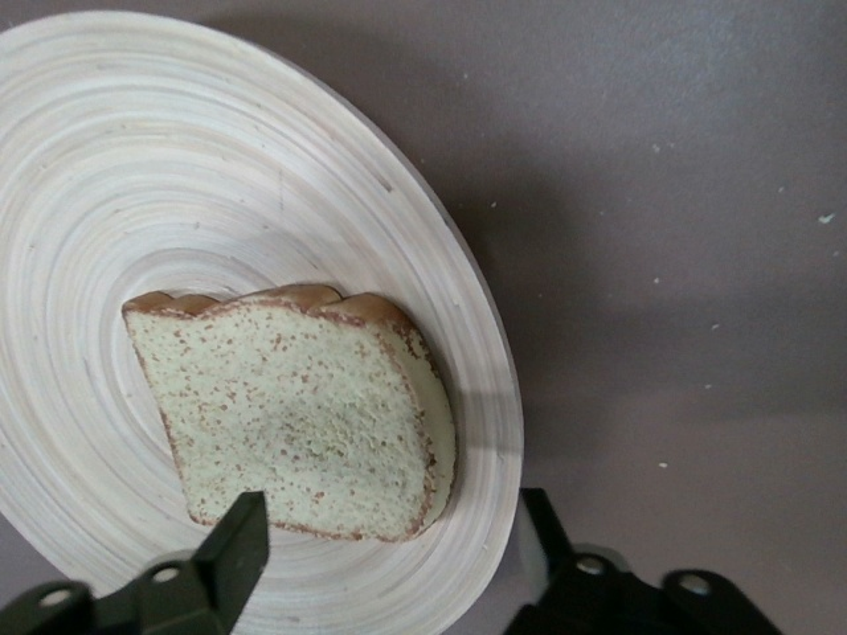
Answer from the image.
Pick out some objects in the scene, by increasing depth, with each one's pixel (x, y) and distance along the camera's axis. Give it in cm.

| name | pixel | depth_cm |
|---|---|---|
| round white wooden plate | [139, 154] | 19.9 |
| bread slice | [322, 402] | 20.6 |

